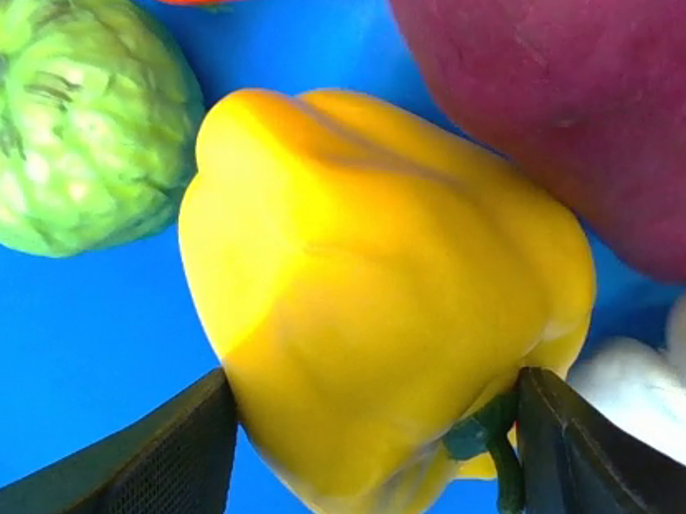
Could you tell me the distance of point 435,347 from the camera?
0.112 m

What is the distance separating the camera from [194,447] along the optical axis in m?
0.101

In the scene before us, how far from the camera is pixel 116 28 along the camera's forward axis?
181mm

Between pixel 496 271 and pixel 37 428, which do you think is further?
pixel 37 428

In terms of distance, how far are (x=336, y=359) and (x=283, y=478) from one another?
2.8 centimetres

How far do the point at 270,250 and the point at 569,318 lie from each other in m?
0.056

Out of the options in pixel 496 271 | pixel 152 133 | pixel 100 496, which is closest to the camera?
pixel 100 496

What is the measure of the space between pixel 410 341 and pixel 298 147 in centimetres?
3.8

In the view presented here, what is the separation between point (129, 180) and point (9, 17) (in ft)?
0.151

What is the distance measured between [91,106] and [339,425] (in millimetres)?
102

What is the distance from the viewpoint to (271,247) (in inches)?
4.64

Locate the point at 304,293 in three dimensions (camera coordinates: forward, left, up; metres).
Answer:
(0.114, 0.006, -0.006)

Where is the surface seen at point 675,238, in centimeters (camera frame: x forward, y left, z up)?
(13.5, -6.5, 0.4)

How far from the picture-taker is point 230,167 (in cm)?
12.8

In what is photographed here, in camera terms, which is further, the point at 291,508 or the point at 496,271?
the point at 291,508

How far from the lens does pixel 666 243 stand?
13.6cm

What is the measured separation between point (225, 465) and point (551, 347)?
6.6 centimetres

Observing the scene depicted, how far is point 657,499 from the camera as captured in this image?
0.075 metres

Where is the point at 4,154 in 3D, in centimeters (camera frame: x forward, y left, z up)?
(17.5, 7.8, 2.3)

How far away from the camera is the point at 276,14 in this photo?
20.5cm

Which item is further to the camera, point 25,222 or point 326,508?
point 25,222

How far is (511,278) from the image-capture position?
0.120 meters

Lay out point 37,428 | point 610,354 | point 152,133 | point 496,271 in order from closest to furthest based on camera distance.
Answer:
1. point 496,271
2. point 610,354
3. point 152,133
4. point 37,428
